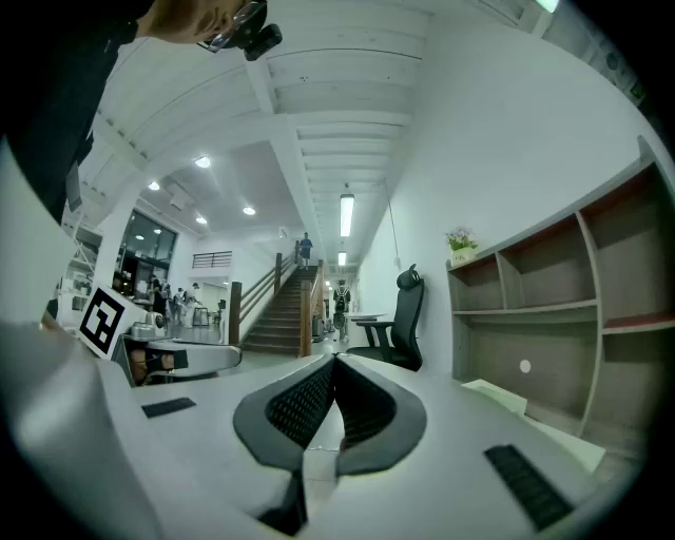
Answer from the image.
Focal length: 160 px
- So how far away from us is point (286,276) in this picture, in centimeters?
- About 385.5 centimeters.
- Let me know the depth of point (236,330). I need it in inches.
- About 98.5 inches.
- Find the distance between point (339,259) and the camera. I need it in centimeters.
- About 404.8 centimeters.
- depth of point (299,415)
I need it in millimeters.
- About 66 millimeters.
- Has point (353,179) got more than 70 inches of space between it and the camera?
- Yes.
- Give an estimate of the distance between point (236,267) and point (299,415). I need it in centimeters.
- About 341.0 centimeters.
